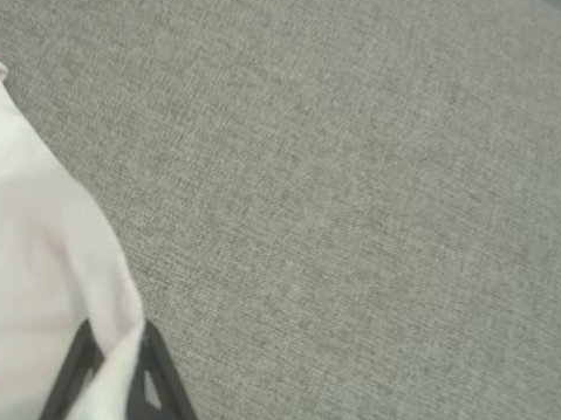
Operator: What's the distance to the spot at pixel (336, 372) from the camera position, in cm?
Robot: 16.4
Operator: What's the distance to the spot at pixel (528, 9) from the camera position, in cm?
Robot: 27.1
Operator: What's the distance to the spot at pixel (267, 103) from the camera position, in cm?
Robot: 18.9
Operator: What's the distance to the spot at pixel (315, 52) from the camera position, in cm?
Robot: 20.7
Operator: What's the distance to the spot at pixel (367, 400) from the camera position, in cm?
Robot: 16.4
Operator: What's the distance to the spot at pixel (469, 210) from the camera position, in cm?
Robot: 20.7
